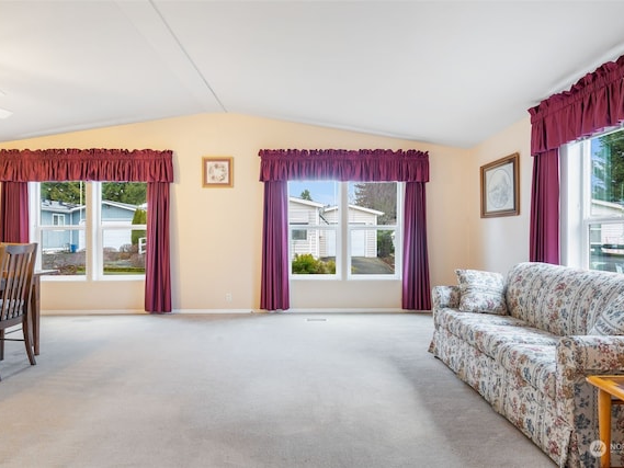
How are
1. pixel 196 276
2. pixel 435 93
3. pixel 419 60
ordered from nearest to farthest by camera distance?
pixel 419 60, pixel 435 93, pixel 196 276

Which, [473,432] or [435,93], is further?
[435,93]

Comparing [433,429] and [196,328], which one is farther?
[196,328]

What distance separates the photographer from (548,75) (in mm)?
2982

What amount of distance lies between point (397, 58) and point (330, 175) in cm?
225

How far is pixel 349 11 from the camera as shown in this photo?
2.53 meters

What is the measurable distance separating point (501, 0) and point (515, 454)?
2514mm

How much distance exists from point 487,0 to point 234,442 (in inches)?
114

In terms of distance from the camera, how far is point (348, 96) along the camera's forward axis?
407 centimetres

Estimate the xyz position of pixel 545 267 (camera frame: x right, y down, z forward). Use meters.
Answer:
(1.91, 0.28, 3.06)

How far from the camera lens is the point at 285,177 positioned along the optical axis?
518 centimetres

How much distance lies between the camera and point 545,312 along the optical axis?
272cm

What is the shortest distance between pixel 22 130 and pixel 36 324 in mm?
2859

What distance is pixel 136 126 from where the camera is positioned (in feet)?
17.5

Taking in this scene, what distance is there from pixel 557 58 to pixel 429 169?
2.61 metres

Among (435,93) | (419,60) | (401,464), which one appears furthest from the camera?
(435,93)

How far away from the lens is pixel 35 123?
4816mm

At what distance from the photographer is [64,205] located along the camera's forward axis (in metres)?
5.51

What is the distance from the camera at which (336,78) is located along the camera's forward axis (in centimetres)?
361

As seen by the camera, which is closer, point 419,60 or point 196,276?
point 419,60

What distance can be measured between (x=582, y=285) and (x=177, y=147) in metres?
4.90

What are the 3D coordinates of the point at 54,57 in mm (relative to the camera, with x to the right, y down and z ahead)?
(-2218, -1521, 3314)

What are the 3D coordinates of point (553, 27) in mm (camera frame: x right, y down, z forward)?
(1530, -1306, 2367)
